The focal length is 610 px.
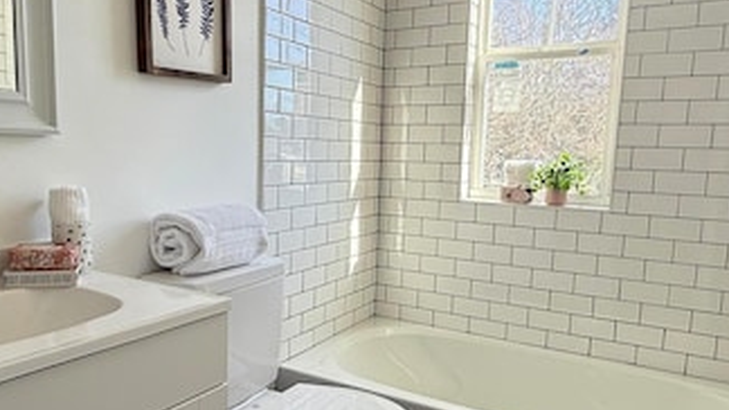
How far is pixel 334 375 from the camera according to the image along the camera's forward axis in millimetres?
2161

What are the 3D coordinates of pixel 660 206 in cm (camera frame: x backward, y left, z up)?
(-229, -109, -1)

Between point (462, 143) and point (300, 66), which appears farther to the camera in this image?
point (462, 143)

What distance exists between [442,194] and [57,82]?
5.58ft

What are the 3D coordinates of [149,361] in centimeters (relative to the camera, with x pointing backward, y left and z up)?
(-105, 38, -28)

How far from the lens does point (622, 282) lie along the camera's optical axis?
7.79 feet

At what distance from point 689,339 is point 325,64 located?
1714 millimetres

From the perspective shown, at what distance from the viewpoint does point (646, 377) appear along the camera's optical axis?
230cm

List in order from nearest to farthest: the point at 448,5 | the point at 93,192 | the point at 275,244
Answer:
the point at 93,192 < the point at 275,244 < the point at 448,5

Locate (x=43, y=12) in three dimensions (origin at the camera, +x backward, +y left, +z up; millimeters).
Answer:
(-1370, 733, 437)

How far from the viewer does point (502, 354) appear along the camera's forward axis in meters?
2.56

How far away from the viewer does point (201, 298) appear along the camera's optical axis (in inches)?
47.5

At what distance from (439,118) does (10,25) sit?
1760 millimetres

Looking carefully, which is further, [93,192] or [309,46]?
[309,46]

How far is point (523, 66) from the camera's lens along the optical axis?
263cm

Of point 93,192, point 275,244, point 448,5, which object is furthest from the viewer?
point 448,5

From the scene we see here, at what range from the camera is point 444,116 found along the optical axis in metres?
2.68

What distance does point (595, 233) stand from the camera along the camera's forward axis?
7.92ft

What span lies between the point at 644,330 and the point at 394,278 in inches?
42.0

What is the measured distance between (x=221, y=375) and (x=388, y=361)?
58.3 inches

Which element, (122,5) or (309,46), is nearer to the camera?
(122,5)

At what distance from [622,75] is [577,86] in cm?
21

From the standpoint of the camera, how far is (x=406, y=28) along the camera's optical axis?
2.73 metres
